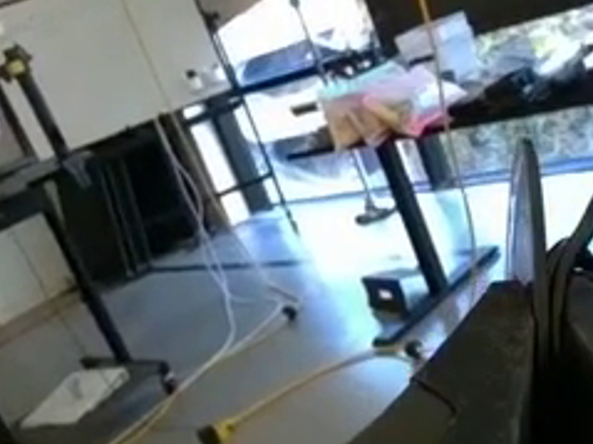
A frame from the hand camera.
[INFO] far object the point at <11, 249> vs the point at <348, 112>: point at <11, 249>
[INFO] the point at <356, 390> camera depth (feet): 9.0
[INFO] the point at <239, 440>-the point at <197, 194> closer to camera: point at <239, 440>
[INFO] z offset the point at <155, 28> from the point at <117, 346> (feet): 3.0
